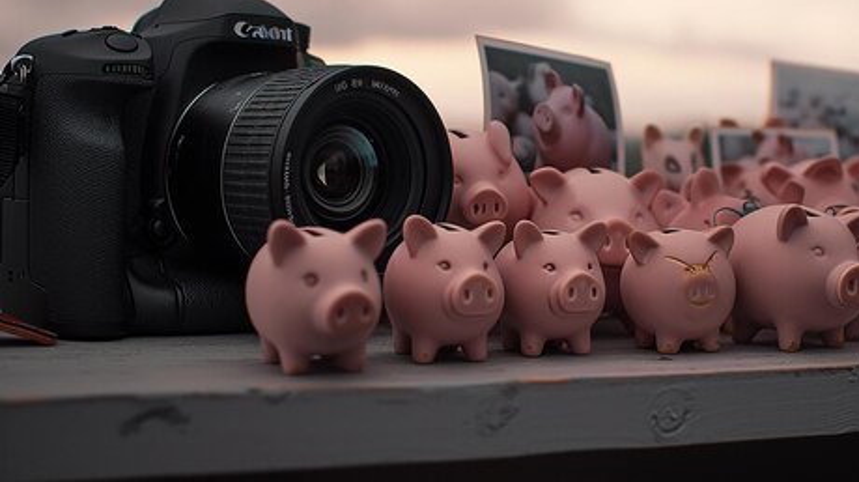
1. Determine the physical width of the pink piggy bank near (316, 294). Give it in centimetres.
approx. 3.8 centimetres
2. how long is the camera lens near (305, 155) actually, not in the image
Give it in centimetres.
approx. 9.0 centimetres
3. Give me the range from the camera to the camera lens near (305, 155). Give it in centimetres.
approx. 53.5 centimetres
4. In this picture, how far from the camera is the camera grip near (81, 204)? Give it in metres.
approx. 0.539 metres
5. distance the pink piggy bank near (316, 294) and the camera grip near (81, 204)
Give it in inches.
approx. 4.5 inches
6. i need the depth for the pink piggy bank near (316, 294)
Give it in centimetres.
approx. 46.5 centimetres
